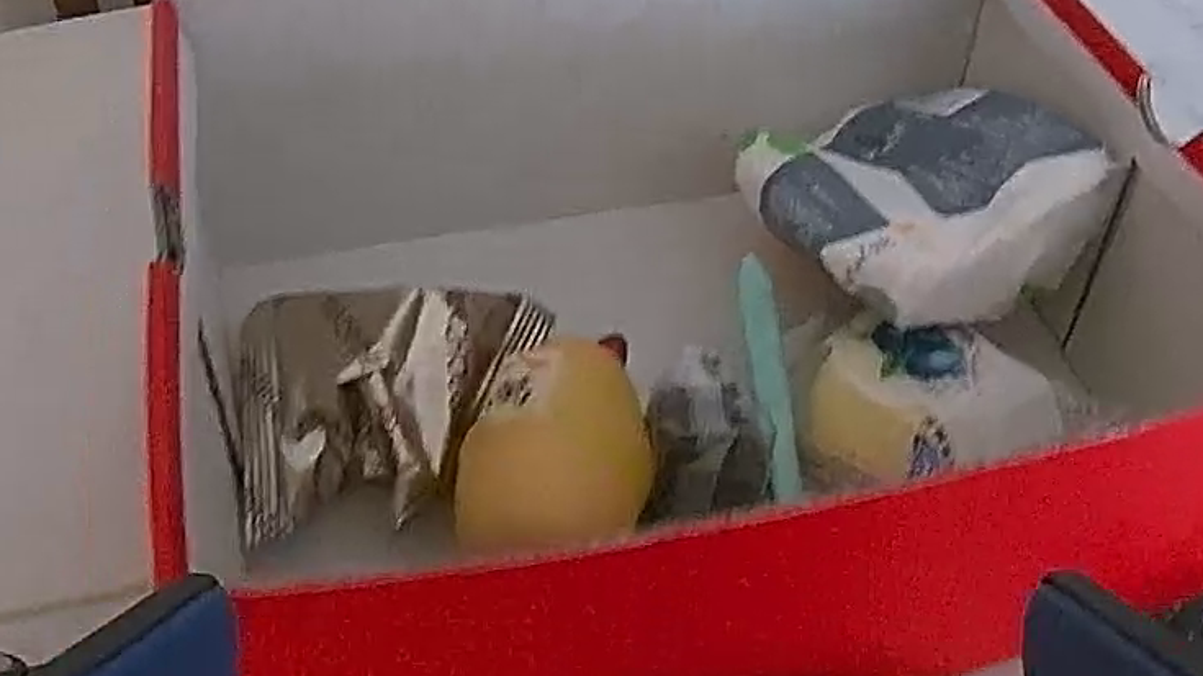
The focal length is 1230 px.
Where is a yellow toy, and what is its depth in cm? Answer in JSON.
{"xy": [557, 454], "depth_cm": 29.4}
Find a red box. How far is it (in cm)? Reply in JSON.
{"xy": [776, 657], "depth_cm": 25.5}
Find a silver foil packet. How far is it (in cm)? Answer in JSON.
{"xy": [369, 398], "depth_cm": 30.9}
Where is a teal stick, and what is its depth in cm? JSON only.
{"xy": [766, 374], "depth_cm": 34.4}
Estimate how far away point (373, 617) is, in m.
0.202
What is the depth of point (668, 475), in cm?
30.8
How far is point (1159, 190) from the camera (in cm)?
33.1
